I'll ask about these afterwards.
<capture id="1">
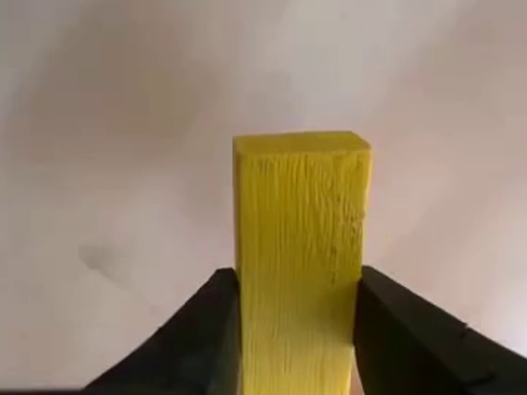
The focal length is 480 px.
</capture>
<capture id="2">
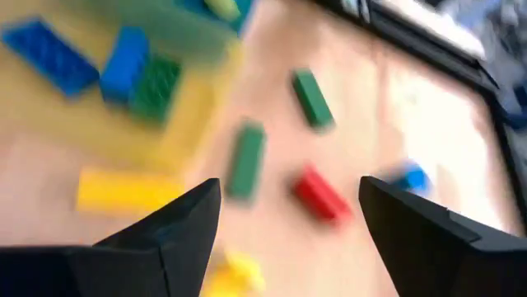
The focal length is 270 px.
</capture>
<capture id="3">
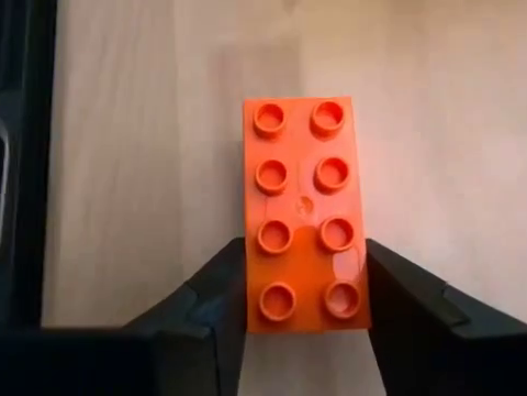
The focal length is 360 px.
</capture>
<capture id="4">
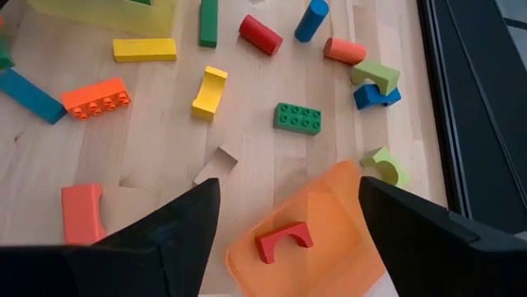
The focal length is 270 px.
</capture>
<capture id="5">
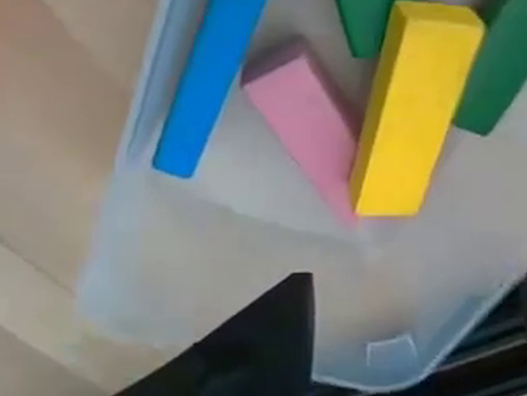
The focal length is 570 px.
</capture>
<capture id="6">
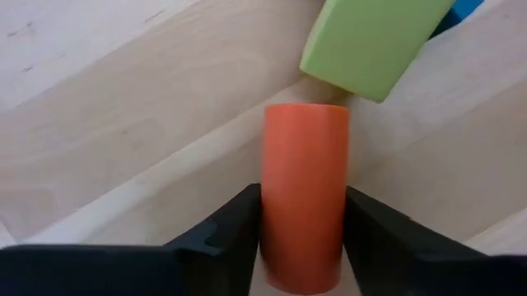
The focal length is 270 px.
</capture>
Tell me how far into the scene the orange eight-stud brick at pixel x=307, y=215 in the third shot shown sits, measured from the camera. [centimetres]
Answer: I'd say 9.4 centimetres.
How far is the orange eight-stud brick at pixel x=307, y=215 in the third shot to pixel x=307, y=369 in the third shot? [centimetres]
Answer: Roughly 5.5 centimetres in a straight line.
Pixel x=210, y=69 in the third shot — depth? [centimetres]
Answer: Around 13.6 centimetres.
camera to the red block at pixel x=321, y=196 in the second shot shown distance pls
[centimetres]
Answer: Maybe 24.8 centimetres.
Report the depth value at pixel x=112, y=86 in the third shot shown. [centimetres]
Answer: I'd estimate 13.7 centimetres.
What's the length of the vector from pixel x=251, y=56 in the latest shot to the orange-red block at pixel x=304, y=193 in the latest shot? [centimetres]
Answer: About 5.8 centimetres apart.
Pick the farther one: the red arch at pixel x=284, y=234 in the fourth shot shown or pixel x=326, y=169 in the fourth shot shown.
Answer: It would be pixel x=326, y=169 in the fourth shot shown.
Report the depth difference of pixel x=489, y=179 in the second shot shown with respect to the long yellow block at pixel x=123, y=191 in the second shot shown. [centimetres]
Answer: Pixel x=489, y=179 in the second shot shown is 19.9 centimetres farther back.
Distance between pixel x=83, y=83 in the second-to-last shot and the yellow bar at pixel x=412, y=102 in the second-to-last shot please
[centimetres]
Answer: They're about 11.6 centimetres apart.
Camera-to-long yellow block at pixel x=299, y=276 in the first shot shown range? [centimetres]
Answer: 9.3 centimetres.
